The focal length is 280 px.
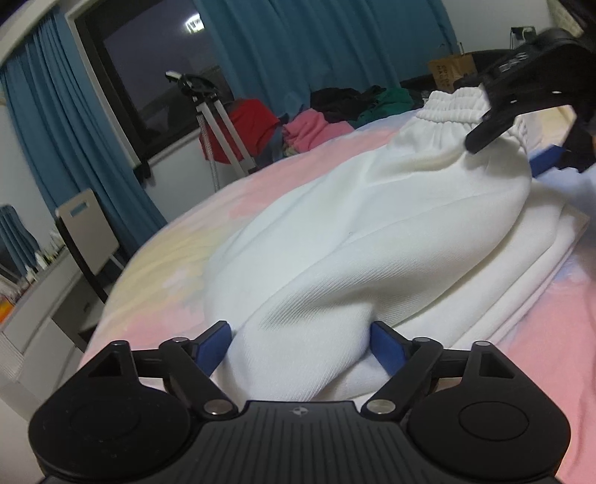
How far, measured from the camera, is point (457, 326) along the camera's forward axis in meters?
0.123

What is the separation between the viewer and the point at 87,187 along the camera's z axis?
5.088 feet

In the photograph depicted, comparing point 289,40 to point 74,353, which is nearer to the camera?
point 74,353

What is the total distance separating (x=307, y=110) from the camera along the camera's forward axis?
147.7cm

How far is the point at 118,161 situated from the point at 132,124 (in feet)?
1.027

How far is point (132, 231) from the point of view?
171.7cm

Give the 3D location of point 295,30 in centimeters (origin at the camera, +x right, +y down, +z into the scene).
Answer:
(2.9, -140.5, 129.7)

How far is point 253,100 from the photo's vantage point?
1.225 metres

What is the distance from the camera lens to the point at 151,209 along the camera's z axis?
1.717 meters

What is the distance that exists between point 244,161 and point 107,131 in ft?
3.314

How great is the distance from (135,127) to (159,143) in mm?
257

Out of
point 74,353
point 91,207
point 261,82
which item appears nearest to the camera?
point 74,353

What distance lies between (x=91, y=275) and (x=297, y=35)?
176.7 cm

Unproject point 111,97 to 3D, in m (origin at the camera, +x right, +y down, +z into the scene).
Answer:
(-1.269, -1.150, 1.434)

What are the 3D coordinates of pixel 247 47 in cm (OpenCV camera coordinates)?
(-25.5, -125.2, 129.3)

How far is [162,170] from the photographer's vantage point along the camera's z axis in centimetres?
168.8

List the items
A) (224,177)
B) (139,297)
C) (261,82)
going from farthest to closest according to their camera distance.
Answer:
(224,177)
(261,82)
(139,297)

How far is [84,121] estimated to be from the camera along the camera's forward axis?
4.236ft

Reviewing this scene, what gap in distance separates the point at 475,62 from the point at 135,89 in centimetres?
228.2

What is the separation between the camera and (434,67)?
4.229 ft

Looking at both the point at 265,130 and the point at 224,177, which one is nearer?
the point at 265,130

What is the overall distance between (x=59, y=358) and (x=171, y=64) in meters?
1.850

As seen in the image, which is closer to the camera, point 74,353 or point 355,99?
point 74,353
